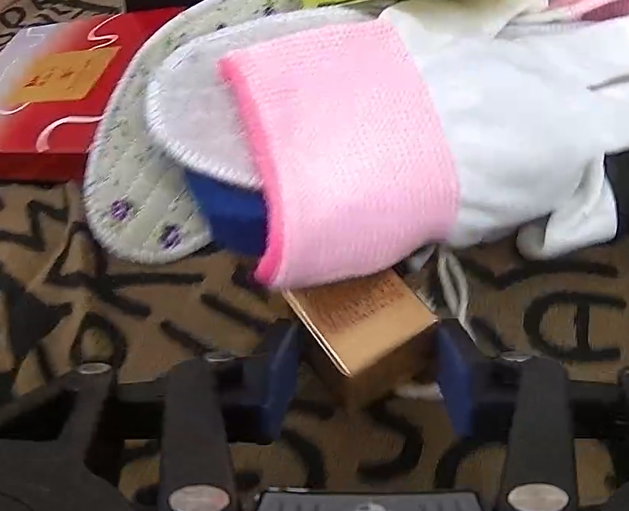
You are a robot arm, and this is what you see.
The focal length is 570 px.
depth from camera for the spot at [69, 473]
A: 1.5 centimetres
B: 3.0 centimetres
C: 6.3 centimetres
C
is the camera less than 20 centimetres away from the spot at [406, 447]
A: No
B: Yes
B
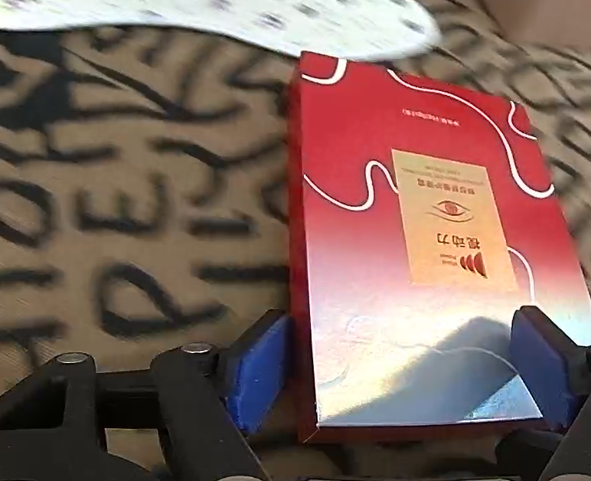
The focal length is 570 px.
depth from camera for the spot at [404, 456]
A: 22.0 centimetres
B: 15.0 centimetres
B
is the camera less than 9 centimetres away from the spot at [353, 307]
A: No
B: Yes
A
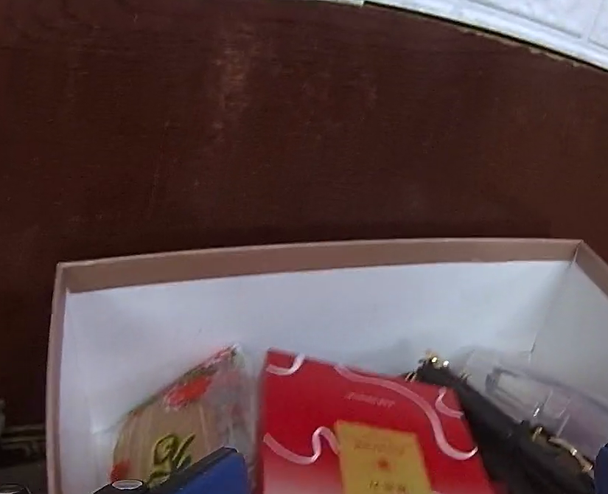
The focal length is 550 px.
depth from camera for the spot at [270, 426]
A: 30.5 centimetres
B: 21.5 centimetres
B
is the camera less than 10 centimetres away from the spot at [35, 180]
A: No
B: Yes
A
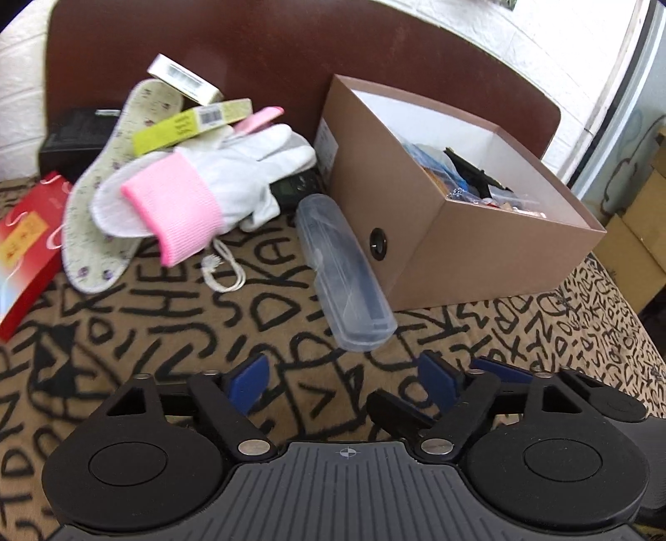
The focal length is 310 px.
depth from camera for the spot at [103, 229]
A: 24.7 centimetres
B: 15.4 centimetres
C: 39.7 centimetres
B
is the camera less than 10 centimetres away from the spot at [386, 161]
A: Yes
B: No
B
